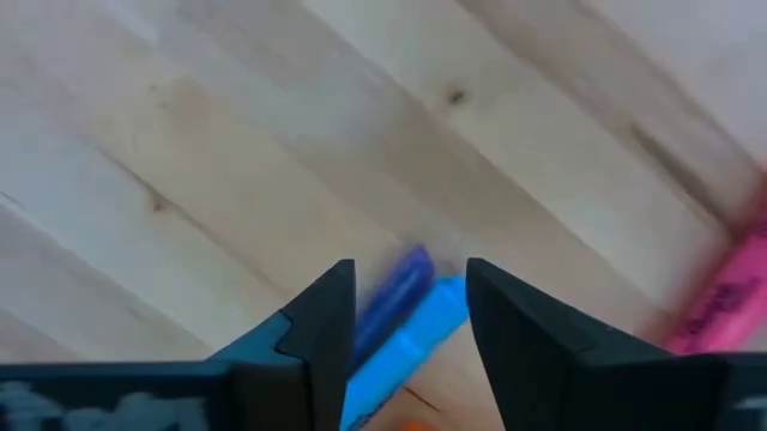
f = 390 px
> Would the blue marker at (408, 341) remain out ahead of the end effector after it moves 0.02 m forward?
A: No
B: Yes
B
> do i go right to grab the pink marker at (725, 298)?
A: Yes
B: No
A
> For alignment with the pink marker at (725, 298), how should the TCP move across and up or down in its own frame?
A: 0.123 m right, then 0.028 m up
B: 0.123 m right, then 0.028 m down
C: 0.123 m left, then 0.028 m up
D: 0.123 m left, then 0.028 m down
B
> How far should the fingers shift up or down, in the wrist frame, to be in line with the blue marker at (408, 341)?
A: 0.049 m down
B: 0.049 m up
A
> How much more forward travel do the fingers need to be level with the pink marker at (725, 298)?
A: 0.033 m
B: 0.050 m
A
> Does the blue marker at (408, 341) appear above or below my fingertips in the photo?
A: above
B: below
B
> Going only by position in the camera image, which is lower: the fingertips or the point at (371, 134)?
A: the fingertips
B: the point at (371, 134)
A
